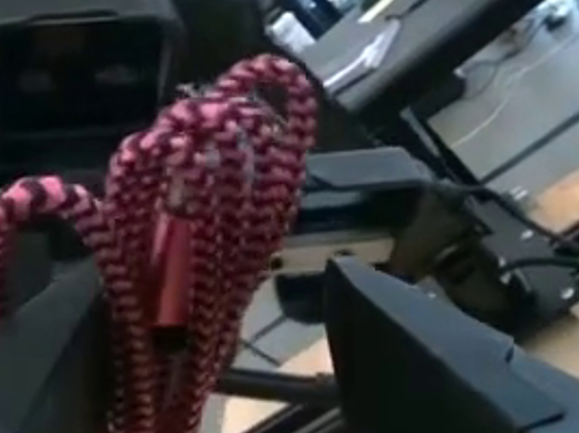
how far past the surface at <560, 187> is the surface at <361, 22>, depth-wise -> 0.562m
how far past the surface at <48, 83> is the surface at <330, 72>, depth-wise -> 1.049m
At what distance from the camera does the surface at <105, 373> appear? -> 0.097m
